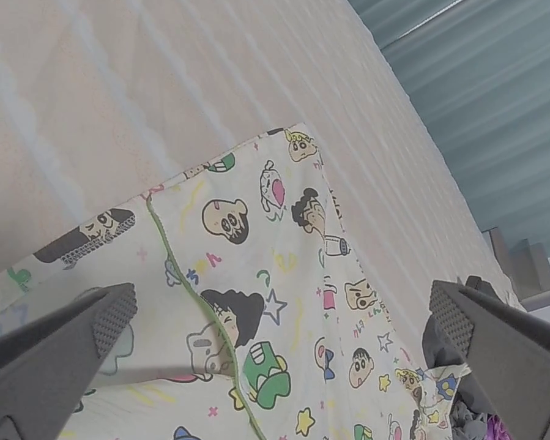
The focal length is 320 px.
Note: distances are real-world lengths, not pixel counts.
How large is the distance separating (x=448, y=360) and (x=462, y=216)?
0.762m

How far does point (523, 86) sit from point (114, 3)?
5.089 ft

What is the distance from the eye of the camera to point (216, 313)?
22.6 centimetres

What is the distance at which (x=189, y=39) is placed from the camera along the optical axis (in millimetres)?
285

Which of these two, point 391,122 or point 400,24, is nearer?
point 391,122

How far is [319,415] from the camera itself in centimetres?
26.8

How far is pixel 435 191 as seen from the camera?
85.8 centimetres

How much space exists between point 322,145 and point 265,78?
4.78 inches

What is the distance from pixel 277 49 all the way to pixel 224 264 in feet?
1.089

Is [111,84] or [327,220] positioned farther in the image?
[327,220]

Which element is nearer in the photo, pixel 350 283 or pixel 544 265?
pixel 350 283

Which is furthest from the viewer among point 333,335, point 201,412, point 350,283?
point 350,283

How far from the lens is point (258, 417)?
224 mm

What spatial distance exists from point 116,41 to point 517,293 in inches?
84.00

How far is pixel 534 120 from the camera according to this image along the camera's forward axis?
115.4 cm

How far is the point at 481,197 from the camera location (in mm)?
1534

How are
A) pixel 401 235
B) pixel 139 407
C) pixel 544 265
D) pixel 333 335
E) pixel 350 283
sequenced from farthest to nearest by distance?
pixel 544 265 → pixel 401 235 → pixel 350 283 → pixel 333 335 → pixel 139 407

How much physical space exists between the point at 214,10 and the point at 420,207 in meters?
0.590

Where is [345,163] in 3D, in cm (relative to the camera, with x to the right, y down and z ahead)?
(10.7, -8.2, 46.3)

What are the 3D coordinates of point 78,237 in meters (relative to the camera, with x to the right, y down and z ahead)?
(-0.114, 0.015, 0.172)

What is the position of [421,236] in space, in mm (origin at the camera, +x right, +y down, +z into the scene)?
(300, 44, 629)

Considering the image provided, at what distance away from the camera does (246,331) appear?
0.238 m

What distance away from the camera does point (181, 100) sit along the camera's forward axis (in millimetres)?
259
